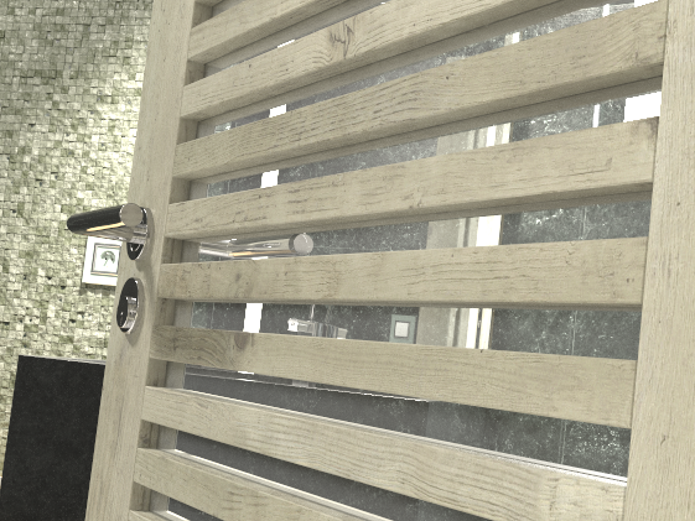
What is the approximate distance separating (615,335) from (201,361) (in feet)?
1.78

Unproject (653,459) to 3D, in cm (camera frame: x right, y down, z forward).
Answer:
(15, 10, 53)

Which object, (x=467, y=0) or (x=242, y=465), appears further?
(x=242, y=465)

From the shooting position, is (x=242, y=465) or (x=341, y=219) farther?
(x=242, y=465)

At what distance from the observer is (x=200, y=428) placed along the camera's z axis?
103 centimetres

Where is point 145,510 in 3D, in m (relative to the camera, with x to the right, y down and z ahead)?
(-0.21, 0.27, 1.17)

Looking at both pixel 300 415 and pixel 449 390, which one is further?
pixel 300 415

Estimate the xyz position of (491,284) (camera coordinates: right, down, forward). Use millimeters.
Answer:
(90, 15, 673)

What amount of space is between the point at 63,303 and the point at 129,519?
1683 mm

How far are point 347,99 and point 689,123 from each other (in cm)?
38

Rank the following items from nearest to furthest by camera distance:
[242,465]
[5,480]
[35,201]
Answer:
[242,465] → [5,480] → [35,201]

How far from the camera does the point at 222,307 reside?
1080 millimetres

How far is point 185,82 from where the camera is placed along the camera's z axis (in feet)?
3.96

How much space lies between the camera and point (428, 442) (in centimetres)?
74

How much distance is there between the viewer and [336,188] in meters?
0.87

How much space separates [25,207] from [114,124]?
1.03 feet

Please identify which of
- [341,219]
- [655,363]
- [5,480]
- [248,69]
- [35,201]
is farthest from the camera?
[35,201]

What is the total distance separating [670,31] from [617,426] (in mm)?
212

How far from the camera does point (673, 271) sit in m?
0.54

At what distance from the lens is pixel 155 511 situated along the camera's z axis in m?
1.15

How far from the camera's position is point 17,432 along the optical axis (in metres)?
2.06

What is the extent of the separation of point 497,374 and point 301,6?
456mm

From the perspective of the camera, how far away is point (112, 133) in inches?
110
